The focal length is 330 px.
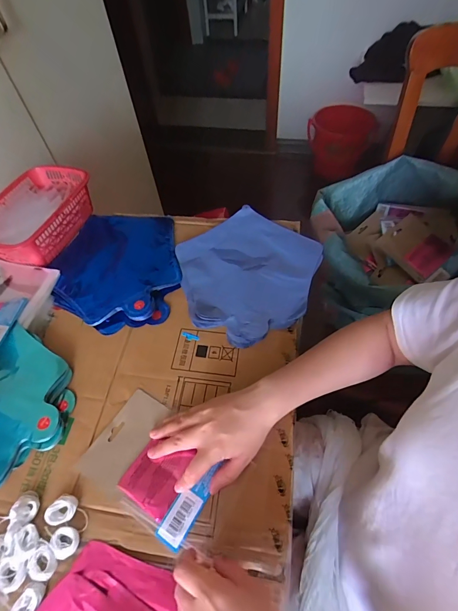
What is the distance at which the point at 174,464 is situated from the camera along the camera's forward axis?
1.265 ft

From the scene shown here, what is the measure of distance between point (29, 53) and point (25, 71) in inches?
3.01

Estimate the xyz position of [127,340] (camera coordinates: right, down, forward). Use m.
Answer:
(-0.151, 0.052, 0.489)

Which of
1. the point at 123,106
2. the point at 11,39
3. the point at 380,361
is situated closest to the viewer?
the point at 380,361

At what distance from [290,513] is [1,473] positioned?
340 millimetres

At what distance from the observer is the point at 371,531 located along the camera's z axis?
32.8 centimetres

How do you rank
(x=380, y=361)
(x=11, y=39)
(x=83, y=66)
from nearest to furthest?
(x=380, y=361), (x=11, y=39), (x=83, y=66)

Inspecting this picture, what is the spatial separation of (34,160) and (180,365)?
0.61m

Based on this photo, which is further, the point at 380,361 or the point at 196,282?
the point at 196,282

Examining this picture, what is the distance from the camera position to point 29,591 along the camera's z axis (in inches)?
12.76

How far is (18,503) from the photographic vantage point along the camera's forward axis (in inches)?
14.33

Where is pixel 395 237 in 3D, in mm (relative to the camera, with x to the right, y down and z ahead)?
(371, -151, 732)

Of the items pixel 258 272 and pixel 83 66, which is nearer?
pixel 258 272

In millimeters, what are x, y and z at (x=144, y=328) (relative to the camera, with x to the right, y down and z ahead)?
(-128, 34, 499)

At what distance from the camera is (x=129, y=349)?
479 mm

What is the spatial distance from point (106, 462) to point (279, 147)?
277.1 cm

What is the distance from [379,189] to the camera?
32.10 inches

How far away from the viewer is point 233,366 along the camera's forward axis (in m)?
0.46

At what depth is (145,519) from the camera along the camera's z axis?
0.36 metres

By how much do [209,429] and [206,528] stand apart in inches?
4.10

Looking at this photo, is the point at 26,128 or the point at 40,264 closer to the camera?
the point at 40,264

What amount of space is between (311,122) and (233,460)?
2349 millimetres

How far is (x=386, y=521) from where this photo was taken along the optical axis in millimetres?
302
